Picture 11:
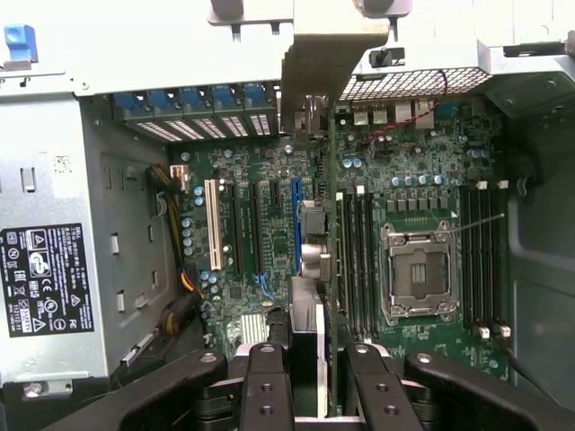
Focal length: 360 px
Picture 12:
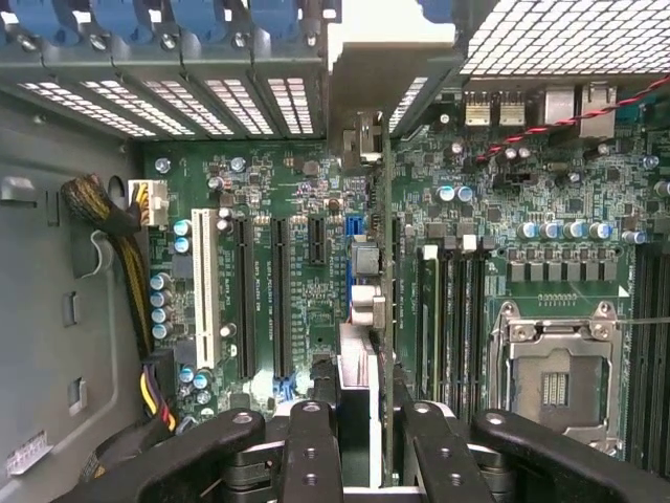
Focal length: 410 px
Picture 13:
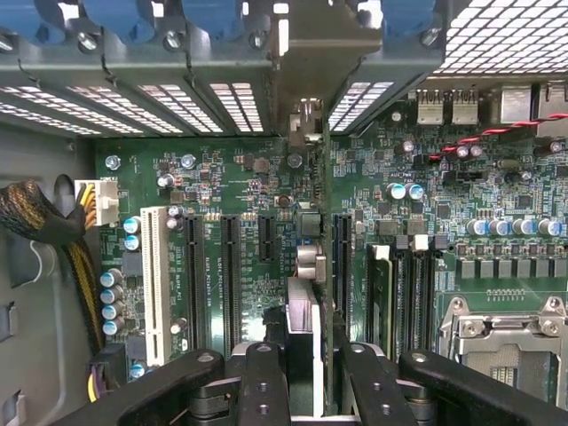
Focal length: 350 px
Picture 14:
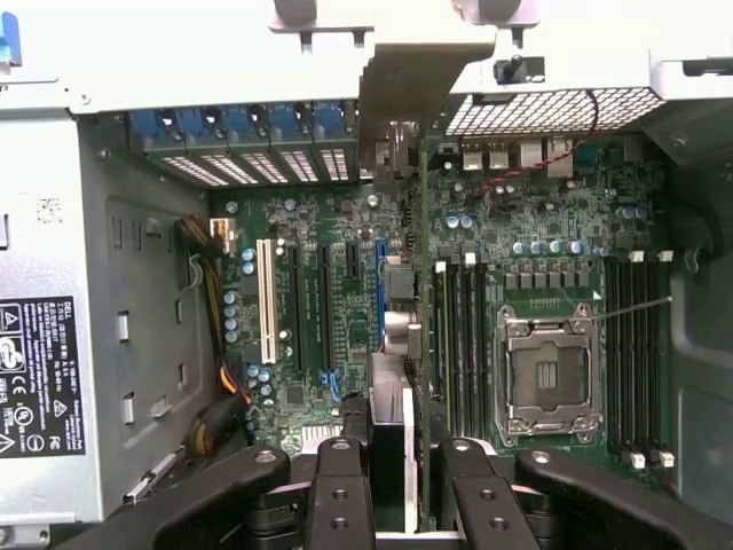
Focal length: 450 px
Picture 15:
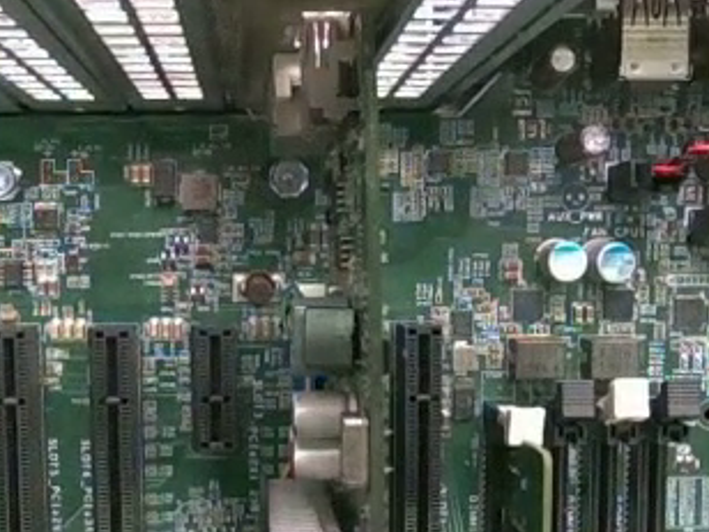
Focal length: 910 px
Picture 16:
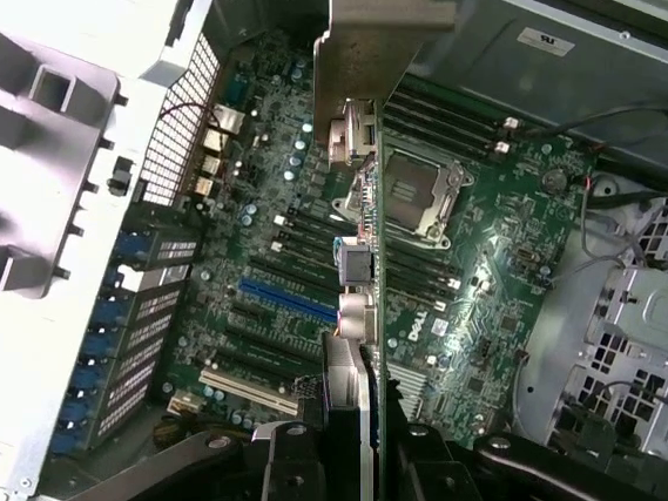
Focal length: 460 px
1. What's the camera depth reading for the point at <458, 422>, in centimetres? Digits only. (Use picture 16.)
38.8
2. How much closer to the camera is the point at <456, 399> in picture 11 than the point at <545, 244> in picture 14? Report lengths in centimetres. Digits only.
22.8
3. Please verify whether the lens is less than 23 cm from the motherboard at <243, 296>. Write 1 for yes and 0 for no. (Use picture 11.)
0
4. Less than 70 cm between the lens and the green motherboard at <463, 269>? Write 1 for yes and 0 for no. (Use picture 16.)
1
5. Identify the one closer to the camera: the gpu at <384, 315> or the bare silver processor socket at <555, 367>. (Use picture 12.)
gpu
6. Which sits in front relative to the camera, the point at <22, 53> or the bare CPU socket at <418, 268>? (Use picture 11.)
point at <22, 53>
